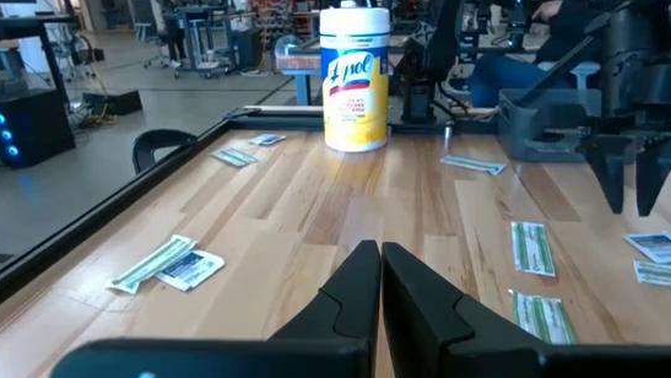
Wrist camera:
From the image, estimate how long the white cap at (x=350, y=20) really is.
0.101 meters.
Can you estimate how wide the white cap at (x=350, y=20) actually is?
0.047 meters.
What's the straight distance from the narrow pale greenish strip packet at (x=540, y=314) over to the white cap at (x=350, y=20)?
0.448 meters.
